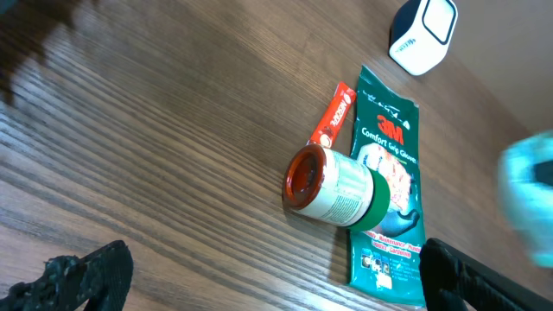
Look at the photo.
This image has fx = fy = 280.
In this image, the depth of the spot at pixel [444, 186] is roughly 46 cm.
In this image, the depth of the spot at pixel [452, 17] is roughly 49 cm.
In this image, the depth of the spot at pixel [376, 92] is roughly 41 cm.
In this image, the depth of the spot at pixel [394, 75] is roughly 48 cm.
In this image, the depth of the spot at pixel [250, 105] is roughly 29 cm.
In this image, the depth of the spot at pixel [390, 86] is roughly 46 cm.
